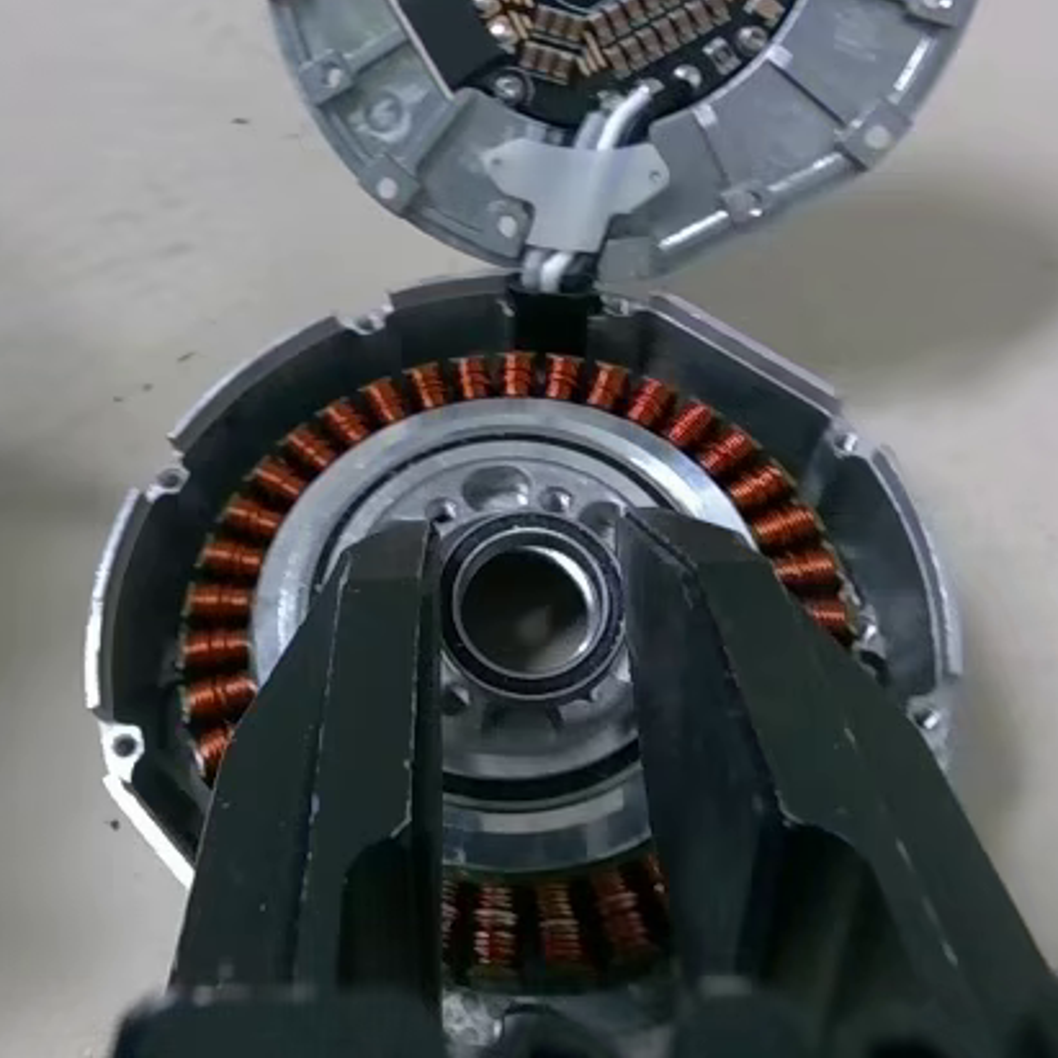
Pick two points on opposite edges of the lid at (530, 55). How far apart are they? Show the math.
Actual size ~ 8.0 cm
Edges: (287, 55), (948, 55)
Size in pixels = 948 - 287 = 661 px
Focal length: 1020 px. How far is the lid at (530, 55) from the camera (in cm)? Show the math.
Depth = focal length * actual size / size in pixels = 1020 * 8.0 / 661 = 12.3 cm
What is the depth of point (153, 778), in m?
0.107
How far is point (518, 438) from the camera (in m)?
0.119
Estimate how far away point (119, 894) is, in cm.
12.5
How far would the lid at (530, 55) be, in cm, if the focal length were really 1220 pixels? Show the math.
Depth = focal length * actual size / size in pixels = 1220 * 8.0 / 661 = 14.8 cm
